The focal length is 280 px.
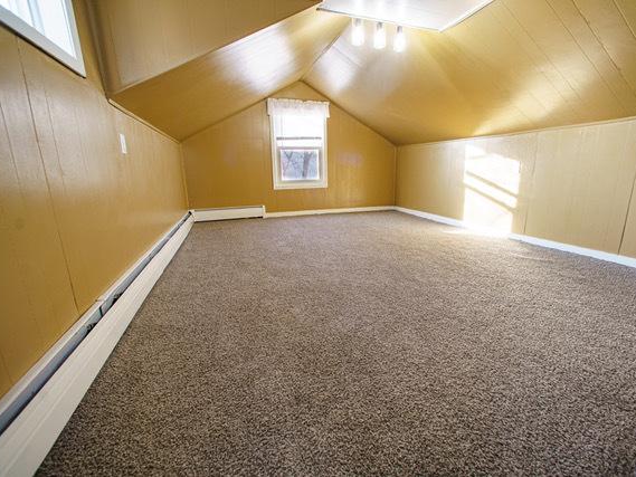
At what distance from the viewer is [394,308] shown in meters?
1.64

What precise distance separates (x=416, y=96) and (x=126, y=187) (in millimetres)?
3355

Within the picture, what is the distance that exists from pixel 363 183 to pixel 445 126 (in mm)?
1910

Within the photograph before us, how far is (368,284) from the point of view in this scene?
2022 mm

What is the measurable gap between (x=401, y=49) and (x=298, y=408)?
323cm

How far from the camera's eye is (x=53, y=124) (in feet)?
3.89

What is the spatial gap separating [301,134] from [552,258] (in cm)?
402

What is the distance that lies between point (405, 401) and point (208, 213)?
4.45 m

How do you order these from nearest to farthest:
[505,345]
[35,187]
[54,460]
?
[54,460] → [35,187] → [505,345]

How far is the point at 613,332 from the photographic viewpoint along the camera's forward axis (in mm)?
1340

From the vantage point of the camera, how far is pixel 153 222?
2.55m

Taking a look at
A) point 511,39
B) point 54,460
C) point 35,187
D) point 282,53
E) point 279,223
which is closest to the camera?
point 54,460

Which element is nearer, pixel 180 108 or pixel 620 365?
pixel 620 365

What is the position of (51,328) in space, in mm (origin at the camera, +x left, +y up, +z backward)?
(943, -321, -1046)

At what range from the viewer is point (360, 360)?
1192 mm

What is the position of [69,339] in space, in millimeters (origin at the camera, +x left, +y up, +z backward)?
(923, -375, -1094)

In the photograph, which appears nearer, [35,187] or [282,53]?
[35,187]

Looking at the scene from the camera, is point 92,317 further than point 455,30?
No

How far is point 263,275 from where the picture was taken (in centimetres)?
225

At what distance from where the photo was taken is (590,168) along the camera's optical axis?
100 inches

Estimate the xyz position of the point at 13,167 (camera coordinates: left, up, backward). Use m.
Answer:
(0.96, 0.23, -0.94)

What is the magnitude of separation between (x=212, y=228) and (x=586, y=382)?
4.13m

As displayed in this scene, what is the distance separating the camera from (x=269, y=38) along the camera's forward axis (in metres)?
2.20
